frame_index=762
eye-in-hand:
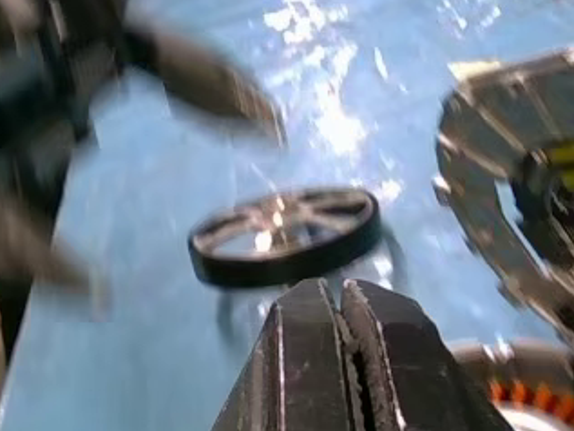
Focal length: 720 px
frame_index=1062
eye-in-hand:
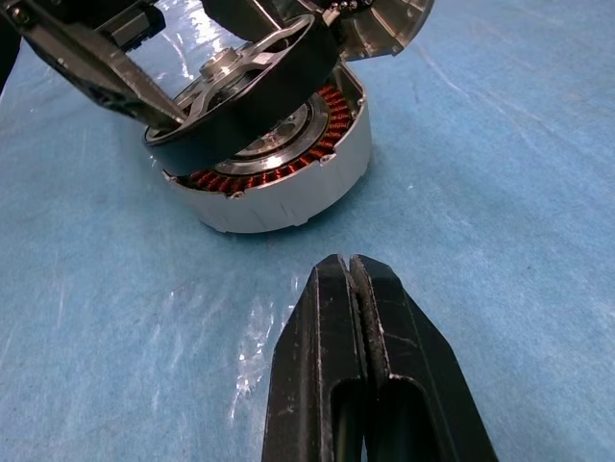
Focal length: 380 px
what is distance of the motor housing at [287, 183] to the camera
In camera coordinates, the motor housing at [287, 183] has a depth of 135 millimeters.
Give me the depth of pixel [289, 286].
The estimated depth of pixel [289, 286] from the camera is 138 millimeters.
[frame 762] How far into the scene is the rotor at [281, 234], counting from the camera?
The rotor at [281, 234] appears at a camera distance of 291 millimeters.
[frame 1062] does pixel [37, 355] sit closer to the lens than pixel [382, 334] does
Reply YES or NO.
NO
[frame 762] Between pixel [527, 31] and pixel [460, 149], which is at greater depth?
Depth comparison of pixel [527, 31] and pixel [460, 149]: the farther is pixel [527, 31].
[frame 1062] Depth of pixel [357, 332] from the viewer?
The distance between the lens and pixel [357, 332] is 68 millimeters.
